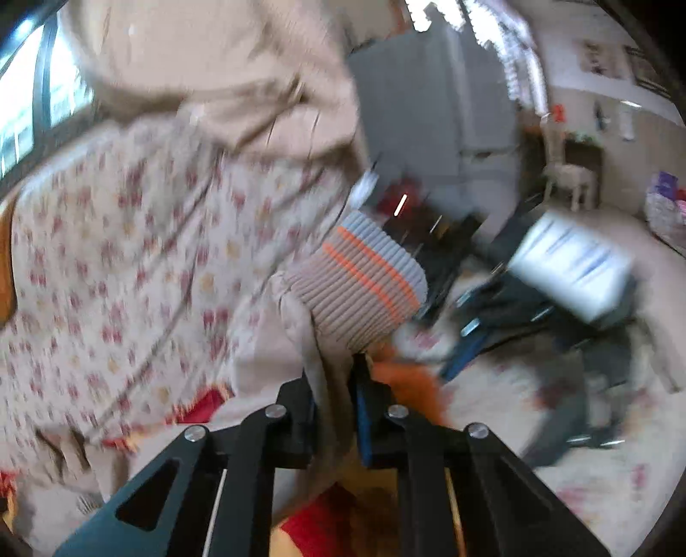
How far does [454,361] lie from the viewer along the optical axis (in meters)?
0.18

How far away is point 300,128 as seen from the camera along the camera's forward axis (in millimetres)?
419

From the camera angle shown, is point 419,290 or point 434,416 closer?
point 419,290

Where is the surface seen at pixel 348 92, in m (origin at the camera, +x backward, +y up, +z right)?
(-0.419, 0.406, 0.036)

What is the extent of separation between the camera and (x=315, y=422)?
0.08 metres

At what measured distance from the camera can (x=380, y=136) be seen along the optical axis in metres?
0.61

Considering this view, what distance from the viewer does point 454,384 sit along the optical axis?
18.0cm

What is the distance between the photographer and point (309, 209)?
1.544ft

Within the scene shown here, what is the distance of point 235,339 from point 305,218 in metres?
0.25

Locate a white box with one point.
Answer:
[570, 266]

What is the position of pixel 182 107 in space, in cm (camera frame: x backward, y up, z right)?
(-37.1, 37.9, -30.3)

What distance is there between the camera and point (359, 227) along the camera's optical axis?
0.11 metres

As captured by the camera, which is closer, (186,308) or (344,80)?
(186,308)

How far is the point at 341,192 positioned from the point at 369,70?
382 millimetres

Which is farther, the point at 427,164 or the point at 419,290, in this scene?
the point at 427,164

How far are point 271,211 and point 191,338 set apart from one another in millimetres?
249

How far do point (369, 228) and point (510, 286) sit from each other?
0.13 meters

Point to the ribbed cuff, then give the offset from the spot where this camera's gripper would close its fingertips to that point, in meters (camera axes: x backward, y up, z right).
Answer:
(365, 279), offset (0.023, 0.042, 0.013)

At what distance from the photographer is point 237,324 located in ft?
1.27
